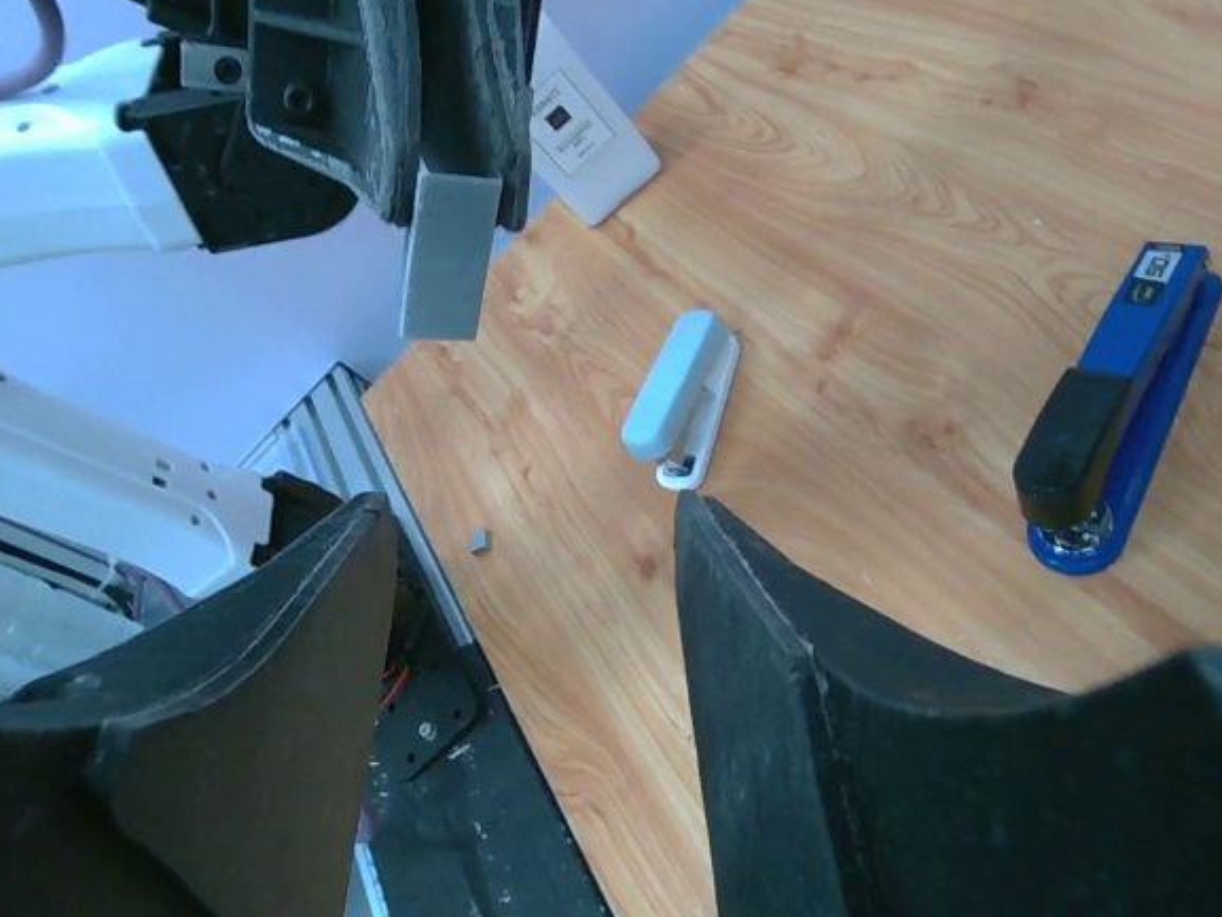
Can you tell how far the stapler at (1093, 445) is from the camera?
Around 34.9 centimeters.
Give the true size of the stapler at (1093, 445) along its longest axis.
Around 14.9 centimeters.
